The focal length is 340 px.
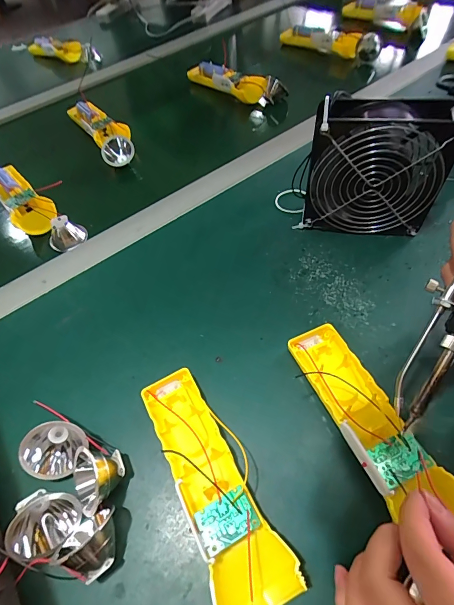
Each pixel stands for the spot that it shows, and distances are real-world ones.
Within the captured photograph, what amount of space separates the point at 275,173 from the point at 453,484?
366 millimetres

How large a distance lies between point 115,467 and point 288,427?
0.133m

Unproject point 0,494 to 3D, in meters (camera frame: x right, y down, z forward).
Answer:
(-0.168, 0.143, 0.254)

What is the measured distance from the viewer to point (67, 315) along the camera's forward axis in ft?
1.155

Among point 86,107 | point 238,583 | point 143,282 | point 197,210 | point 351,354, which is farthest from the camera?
point 86,107

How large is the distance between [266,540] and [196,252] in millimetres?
268

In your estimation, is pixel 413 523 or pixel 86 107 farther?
pixel 86 107

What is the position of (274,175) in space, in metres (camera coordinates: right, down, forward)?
(0.061, -0.162, 0.439)

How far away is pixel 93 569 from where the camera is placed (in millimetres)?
215

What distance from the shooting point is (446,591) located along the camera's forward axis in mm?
153

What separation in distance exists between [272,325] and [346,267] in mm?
102

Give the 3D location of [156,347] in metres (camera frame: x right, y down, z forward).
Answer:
(-0.066, 0.043, 0.325)

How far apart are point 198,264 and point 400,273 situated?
0.204 metres

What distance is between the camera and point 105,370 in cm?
31.7

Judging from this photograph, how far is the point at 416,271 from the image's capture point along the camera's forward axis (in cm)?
34.1

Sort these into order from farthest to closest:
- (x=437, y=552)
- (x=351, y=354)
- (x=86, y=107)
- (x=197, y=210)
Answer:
(x=86, y=107) > (x=197, y=210) > (x=351, y=354) > (x=437, y=552)

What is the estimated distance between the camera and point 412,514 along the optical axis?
0.601 feet

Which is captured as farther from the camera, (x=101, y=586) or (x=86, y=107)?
(x=86, y=107)

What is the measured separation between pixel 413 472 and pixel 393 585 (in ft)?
0.235

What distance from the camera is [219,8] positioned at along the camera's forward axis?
821 mm

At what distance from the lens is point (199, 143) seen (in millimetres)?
1034

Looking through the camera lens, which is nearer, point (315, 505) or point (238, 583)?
point (238, 583)

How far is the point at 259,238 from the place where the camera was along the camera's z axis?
1.237 feet
